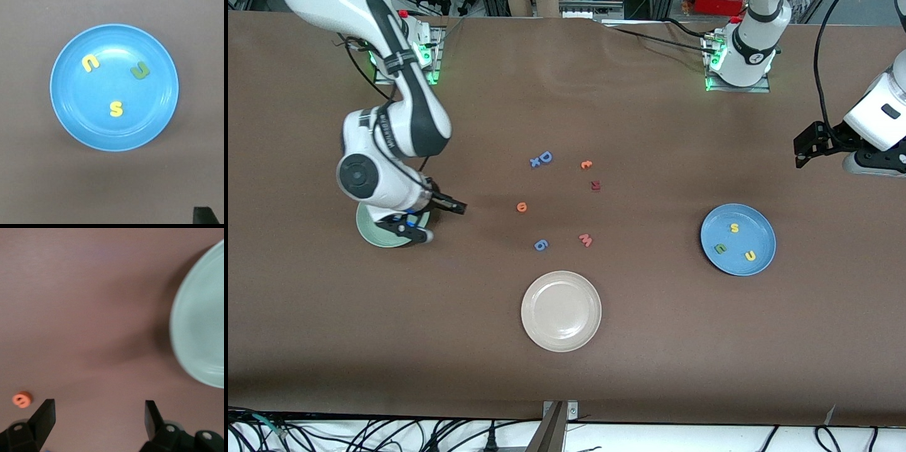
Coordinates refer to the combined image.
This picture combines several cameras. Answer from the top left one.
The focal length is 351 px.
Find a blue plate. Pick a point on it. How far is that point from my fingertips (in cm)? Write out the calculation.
Where the fingertips would meet: at (91, 215), depth ≈ 16.4 cm
Blue plate: at (84, 106), depth ≈ 55.8 cm
Forward = object depth - fingertip depth = 55.8 - 16.4 = 39.4 cm
Right of the fingertips ≈ -3.5 cm
Down from the fingertips ≈ -2.5 cm
Total distance = √(forward² + right² + down²) = √(39.4² + (-3.5)² + (-2.5)²) = 39.6 cm
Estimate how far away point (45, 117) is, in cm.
56.9
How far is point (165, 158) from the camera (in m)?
0.571
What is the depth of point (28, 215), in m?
0.586
